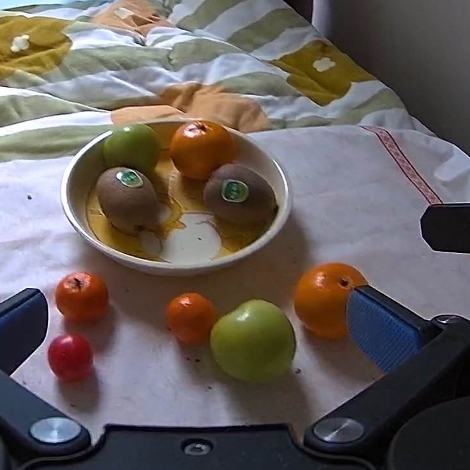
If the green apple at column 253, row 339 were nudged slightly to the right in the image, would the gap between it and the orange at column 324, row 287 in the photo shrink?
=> Yes
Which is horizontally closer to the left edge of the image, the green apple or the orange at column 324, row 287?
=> The green apple
